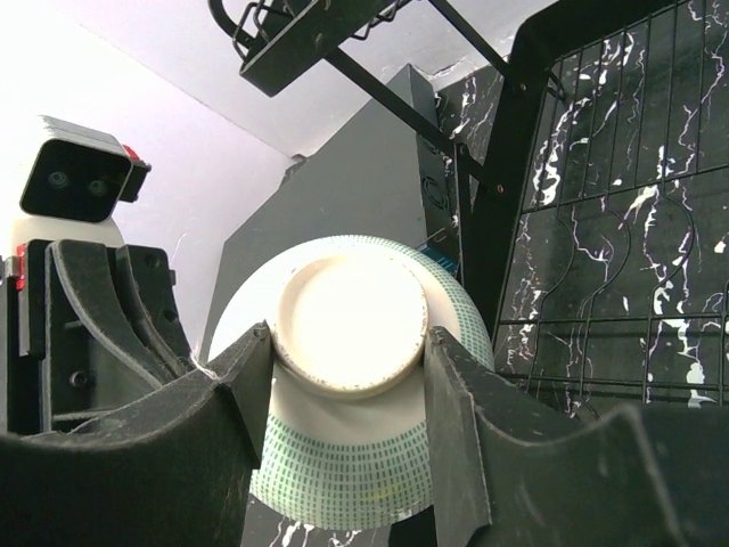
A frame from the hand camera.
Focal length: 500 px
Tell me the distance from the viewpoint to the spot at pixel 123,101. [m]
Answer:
About 0.772 m.
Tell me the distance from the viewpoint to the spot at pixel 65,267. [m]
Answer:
About 0.209 m.
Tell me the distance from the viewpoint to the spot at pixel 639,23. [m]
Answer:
About 0.394 m.
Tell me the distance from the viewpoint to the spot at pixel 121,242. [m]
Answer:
About 0.265 m.
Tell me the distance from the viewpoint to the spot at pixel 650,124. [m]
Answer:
About 0.346 m.
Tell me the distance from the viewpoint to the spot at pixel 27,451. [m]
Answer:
About 0.042 m.
